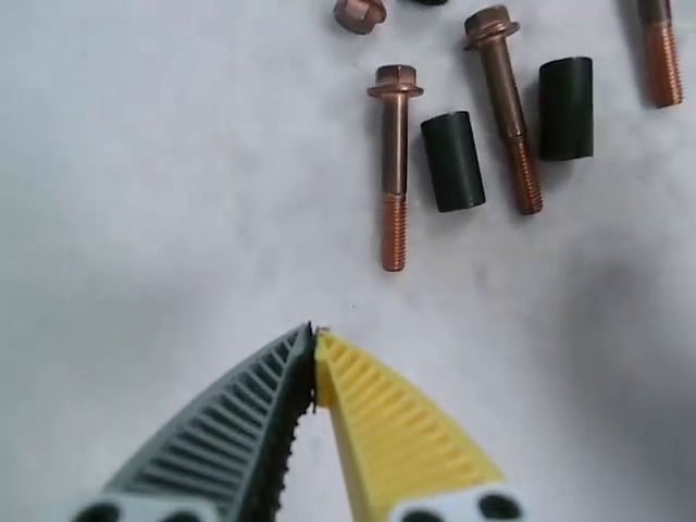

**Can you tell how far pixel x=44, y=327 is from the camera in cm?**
It's about 21.2 cm away.

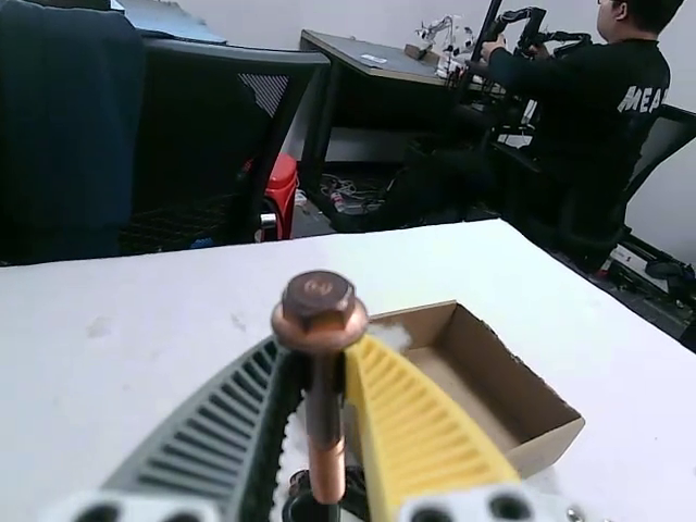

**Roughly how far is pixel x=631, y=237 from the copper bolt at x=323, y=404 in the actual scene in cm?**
Looks like 294.6 cm.

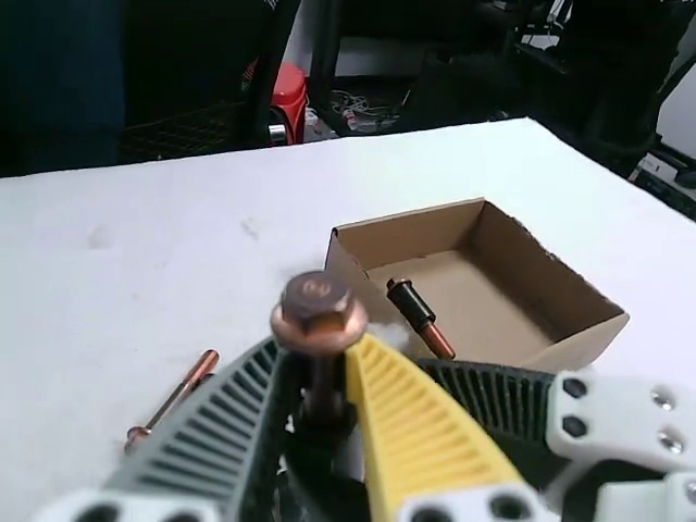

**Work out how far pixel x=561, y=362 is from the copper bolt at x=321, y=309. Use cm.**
Roughly 26.5 cm.

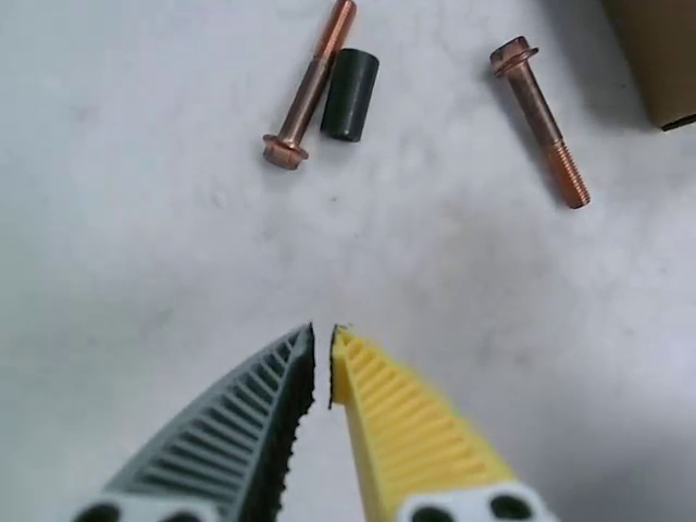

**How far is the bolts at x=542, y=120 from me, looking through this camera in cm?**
It's 20.7 cm away.

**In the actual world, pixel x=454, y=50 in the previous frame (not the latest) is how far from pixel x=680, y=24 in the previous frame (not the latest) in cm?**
About 119.1 cm.

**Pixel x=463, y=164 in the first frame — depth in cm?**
Around 17.9 cm.

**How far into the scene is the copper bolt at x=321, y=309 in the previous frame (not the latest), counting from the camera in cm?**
I'd say 10.0 cm.

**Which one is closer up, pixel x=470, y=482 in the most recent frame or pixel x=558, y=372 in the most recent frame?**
Pretty sure it's pixel x=470, y=482 in the most recent frame.

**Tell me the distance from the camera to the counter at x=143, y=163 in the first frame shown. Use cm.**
20.2 cm from the camera.

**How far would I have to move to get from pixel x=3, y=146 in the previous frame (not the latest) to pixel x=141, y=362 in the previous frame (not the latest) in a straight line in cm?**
28.6 cm

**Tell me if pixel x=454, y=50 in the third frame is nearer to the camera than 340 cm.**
yes

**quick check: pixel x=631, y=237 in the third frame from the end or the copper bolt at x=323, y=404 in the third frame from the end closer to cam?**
Pretty sure it's the copper bolt at x=323, y=404 in the third frame from the end.

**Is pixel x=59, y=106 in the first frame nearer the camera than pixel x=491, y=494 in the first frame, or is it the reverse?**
Pixel x=491, y=494 in the first frame, I think.

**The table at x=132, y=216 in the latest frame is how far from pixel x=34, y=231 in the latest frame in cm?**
4.8 cm or so.

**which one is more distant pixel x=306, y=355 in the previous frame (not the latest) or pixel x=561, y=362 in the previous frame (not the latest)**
That would be pixel x=561, y=362 in the previous frame (not the latest).

